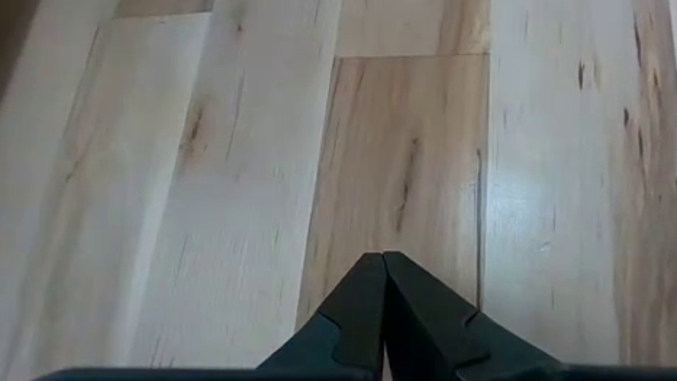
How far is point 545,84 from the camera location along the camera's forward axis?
11.9cm

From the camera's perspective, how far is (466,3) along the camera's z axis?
0.132 meters

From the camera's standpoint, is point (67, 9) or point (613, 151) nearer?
point (613, 151)

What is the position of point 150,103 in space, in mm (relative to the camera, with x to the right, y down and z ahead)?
(-59, -27, 147)

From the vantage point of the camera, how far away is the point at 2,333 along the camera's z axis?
0.132 metres

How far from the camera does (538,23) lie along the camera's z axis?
0.125 meters

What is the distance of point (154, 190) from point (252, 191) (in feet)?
0.101

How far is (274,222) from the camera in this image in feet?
0.407

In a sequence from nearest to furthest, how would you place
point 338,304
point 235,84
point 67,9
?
1. point 338,304
2. point 235,84
3. point 67,9

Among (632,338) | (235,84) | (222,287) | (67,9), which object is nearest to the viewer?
(632,338)

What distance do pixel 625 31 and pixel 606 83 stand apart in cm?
1.6

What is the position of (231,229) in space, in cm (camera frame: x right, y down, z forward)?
(-2.9, 1.1, 12.6)

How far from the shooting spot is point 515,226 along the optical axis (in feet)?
0.359

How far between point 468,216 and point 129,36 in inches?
4.96

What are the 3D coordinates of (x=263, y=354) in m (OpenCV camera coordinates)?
(-0.018, 0.040, 0.113)

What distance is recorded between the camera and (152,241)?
13.1 centimetres

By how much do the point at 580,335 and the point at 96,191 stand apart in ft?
0.441

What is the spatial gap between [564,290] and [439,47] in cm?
7.1

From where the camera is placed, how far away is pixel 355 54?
0.135 meters

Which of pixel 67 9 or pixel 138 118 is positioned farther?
pixel 67 9

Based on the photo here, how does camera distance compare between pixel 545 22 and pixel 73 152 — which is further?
pixel 73 152

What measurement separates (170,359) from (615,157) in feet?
0.392

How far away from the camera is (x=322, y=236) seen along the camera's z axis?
0.120 m
